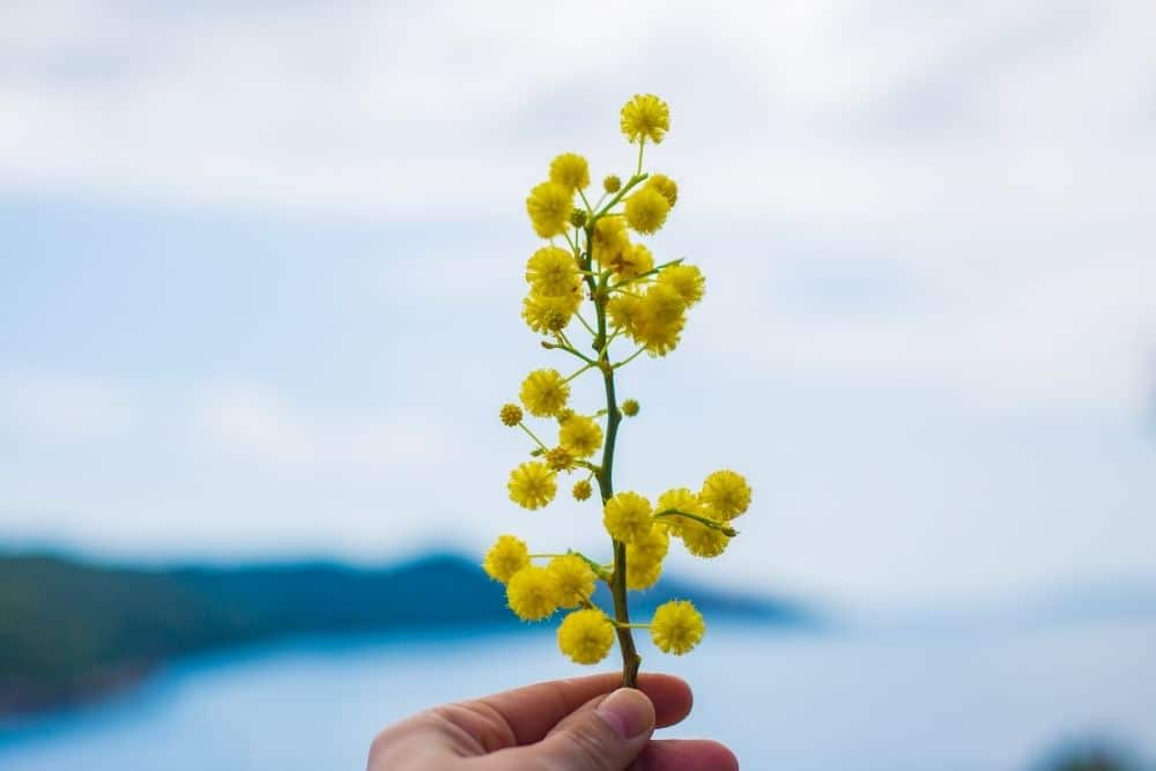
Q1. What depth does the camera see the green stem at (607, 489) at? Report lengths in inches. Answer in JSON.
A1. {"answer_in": 18.7}

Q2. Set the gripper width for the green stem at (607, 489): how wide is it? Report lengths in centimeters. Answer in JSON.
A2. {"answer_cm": 0.3}

